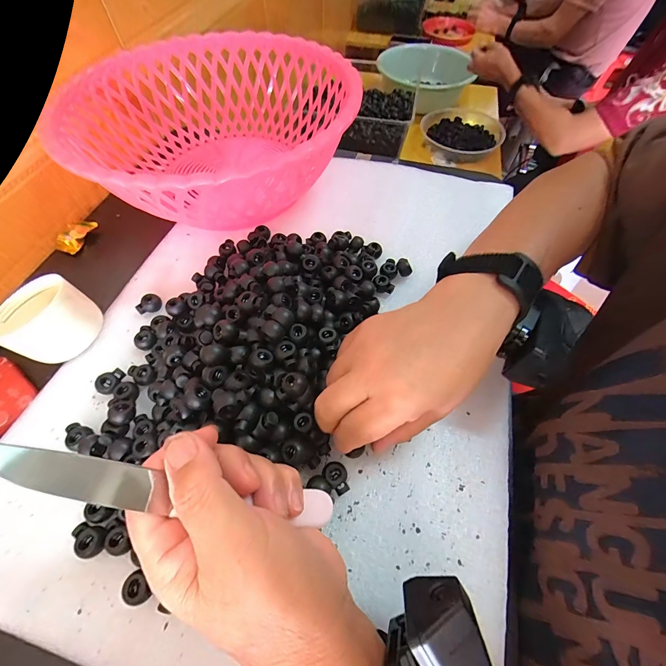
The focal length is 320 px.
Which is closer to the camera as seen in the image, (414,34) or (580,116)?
(580,116)

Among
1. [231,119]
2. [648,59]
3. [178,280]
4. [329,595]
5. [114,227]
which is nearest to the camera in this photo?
[329,595]

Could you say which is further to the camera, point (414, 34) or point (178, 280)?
point (414, 34)

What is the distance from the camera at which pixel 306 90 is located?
0.397 meters

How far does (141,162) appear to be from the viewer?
38.7 centimetres

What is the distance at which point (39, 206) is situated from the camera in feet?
1.092

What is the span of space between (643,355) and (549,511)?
11.6 cm

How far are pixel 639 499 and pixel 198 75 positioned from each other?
0.602m

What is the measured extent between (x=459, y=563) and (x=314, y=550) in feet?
0.377

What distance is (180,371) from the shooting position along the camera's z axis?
245mm

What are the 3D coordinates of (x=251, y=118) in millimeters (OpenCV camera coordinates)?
(-113, -297, 438)

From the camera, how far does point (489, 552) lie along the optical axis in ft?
0.683

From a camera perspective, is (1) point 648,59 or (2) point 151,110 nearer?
(2) point 151,110

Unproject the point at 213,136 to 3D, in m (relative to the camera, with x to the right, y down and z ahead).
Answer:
(-0.167, -0.274, 0.440)

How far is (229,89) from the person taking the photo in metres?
0.428

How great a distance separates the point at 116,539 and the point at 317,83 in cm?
47.8

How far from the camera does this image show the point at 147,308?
0.298 m

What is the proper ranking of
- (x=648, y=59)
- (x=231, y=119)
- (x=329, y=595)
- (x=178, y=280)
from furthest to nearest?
(x=648, y=59) → (x=231, y=119) → (x=178, y=280) → (x=329, y=595)

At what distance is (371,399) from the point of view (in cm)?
19.1

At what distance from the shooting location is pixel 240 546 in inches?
4.97

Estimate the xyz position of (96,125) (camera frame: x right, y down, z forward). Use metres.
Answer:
(-0.263, -0.231, 0.352)

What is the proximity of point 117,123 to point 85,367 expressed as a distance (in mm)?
296

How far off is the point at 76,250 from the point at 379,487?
1.320ft
